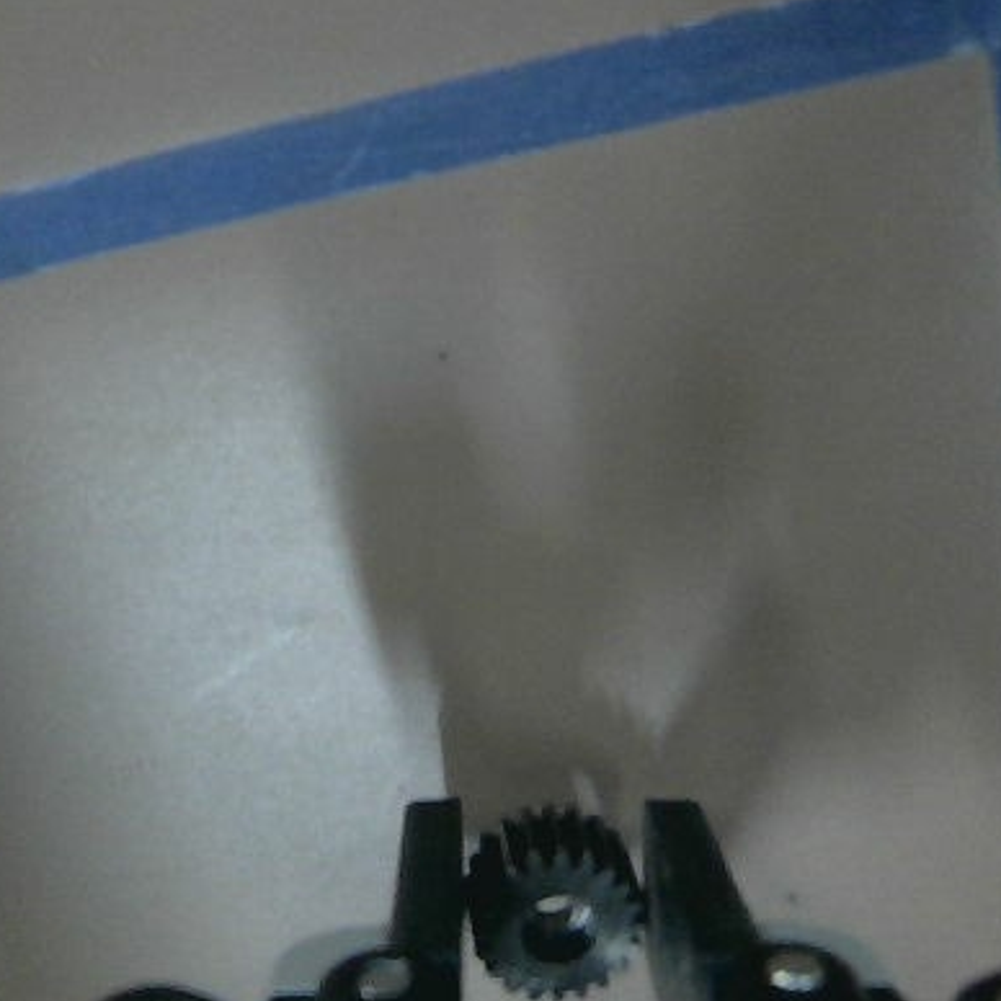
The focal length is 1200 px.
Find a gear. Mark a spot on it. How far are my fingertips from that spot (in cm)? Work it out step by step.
Where the fingertips would meet: pixel (552, 875), depth ≈ 16.0 cm
Gear: pixel (553, 881), depth ≈ 14.5 cm
Forward = object depth - fingertip depth = 14.5 - 16.0 = -1.5 cm
Right of the fingertips ≈ -0.1 cm
Down from the fingertips ≈ -0.5 cm
Total distance = sqrt(forward^2 + right^2 + down^2) = sqrt((-1.5)^2 + (-0.1)^2 + (-0.5)^2) = 1.6 cm
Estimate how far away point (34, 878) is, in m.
0.173
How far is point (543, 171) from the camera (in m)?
0.141
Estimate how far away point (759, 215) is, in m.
0.140
